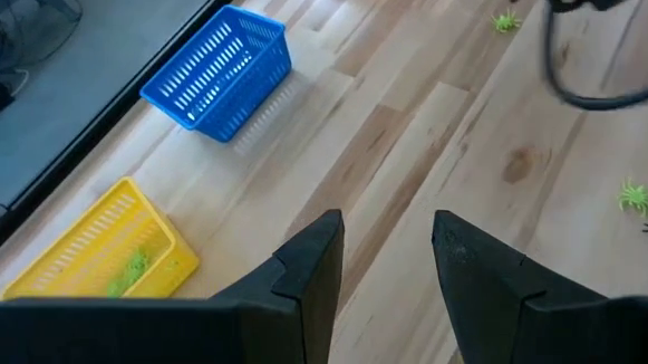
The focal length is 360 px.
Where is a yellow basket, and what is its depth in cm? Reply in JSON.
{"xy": [123, 228], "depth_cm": 36.7}
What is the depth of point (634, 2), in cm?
35.6
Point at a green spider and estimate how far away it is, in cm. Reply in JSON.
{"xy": [638, 198], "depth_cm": 27.2}
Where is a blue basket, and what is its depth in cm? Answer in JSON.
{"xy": [216, 79], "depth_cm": 46.7}
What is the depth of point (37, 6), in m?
2.793
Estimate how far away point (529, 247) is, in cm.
27.8
